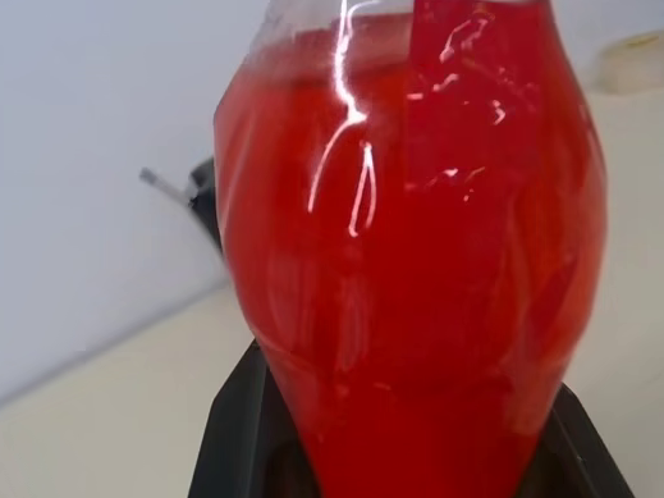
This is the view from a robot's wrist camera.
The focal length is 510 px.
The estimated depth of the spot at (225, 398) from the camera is 2.7 in.
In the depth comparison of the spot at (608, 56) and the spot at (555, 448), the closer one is the spot at (555, 448).
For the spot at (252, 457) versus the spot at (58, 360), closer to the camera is the spot at (252, 457).
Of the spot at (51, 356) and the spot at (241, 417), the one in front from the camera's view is the spot at (241, 417).
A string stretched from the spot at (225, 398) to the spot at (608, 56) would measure 32.2 in.
